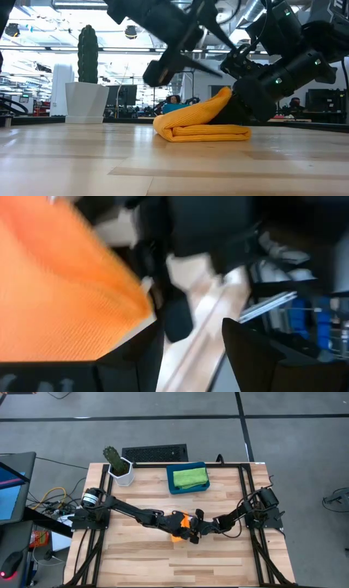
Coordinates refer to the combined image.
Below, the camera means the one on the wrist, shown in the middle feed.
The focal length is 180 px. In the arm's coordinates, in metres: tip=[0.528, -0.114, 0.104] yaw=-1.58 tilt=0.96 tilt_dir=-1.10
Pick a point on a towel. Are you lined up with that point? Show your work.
Towel: pixel (60, 294)
Going straight down, the gripper lands at: (109, 318)
Offset right in the image: about -0.046 m
Offset up in the image: about 0.022 m
Image right, in the arm's axes = (cos(yaw), sin(yaw)) = (cos(-1.58), sin(-1.58)) = (-0.009, -1.000)
Image up, in the arm's axes = (-sin(yaw), cos(yaw)) = (1.000, -0.009)
Move = offset right * image right + offset up * image up = -0.046 * (-0.009, -1.000) + 0.022 * (1.000, -0.009) = (0.022, 0.046) m
Goal = tip + move = (0.528, -0.114) + (0.022, 0.046) = (0.550, -0.068) m
Length of the move = sqrt(0.022^2 + 0.046^2) = 0.051 m
Lined up (within 0.02 m)? 0.051 >= 0.02, so no
